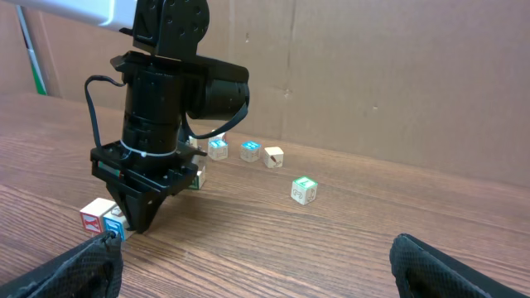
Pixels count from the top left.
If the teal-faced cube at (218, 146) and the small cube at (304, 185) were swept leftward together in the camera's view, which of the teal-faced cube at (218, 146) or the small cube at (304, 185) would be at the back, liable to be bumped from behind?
the small cube
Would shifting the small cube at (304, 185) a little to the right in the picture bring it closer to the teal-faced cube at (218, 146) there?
no
